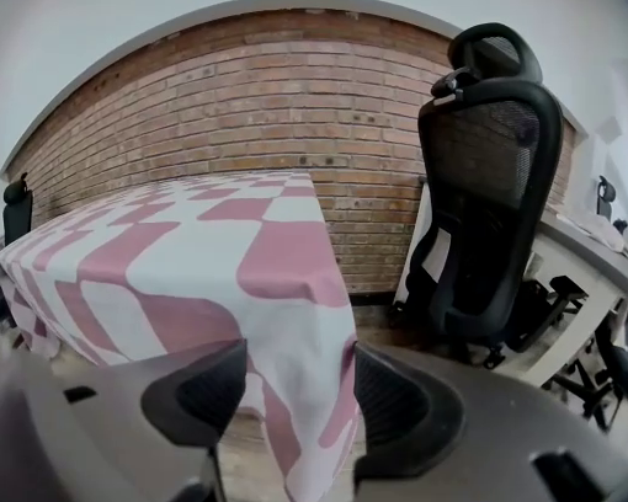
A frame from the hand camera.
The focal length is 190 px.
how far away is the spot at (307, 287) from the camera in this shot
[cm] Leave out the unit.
8.4
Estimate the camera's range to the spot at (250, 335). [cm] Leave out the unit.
8.8
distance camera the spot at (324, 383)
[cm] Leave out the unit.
9.4
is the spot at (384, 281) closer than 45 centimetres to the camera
no
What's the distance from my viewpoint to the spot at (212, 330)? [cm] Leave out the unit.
8.6
